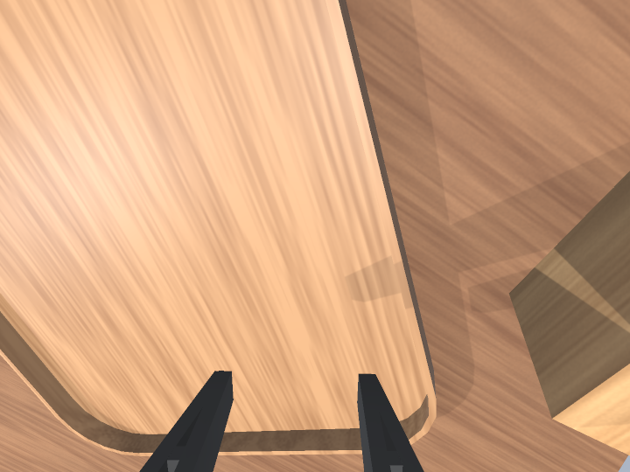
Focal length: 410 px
- distance camera pixel (243, 203)
- The depth is 11.8 cm.
- The tray at (200, 223) is how far from the camera?
- Roughly 12.4 cm from the viewpoint.
- Work out how far the tray at (200, 223) is from pixel (575, 163).
- My estimate is 10.0 cm.
